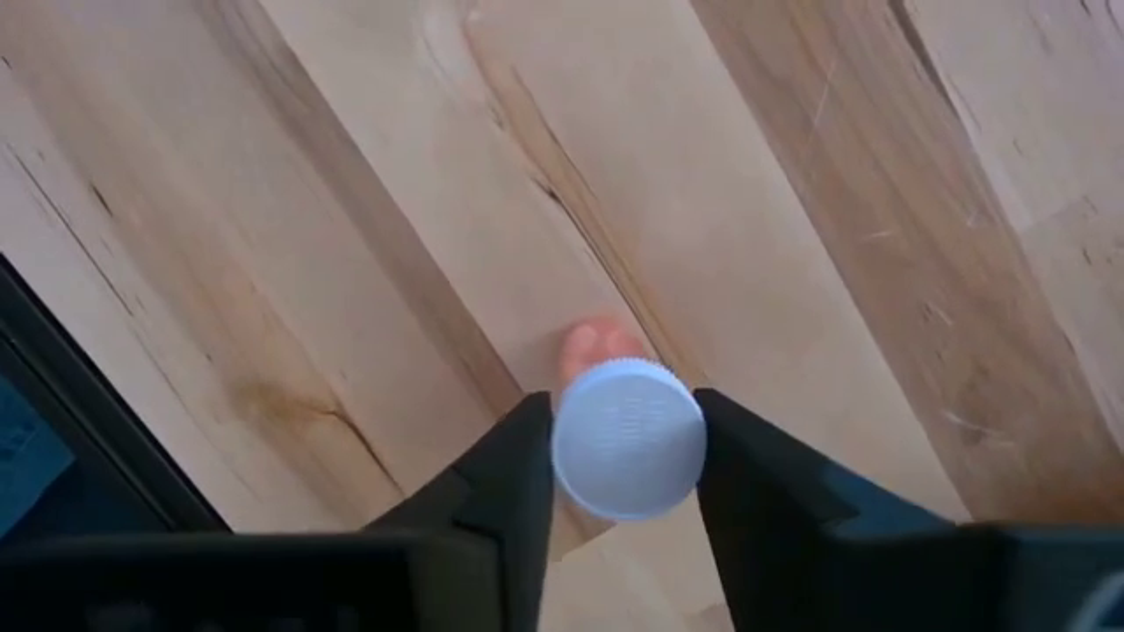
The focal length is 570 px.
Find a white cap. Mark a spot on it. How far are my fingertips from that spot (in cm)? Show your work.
Where the fingertips would meet: pixel (629, 413), depth: about 10.9 cm
White cap: pixel (629, 427), depth: about 9.1 cm
Forward = object depth - fingertip depth = 9.1 - 10.9 = -1.8 cm
Right of the fingertips: about -0.2 cm
Down from the fingertips: about -0.1 cm
Distance = sqrt(forward^2 + right^2 + down^2) = sqrt((-1.8)^2 + (-0.2)^2 + (-0.1)^2) = 1.8 cm
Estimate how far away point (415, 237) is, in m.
0.144
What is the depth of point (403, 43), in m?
0.134
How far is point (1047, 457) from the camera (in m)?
0.155
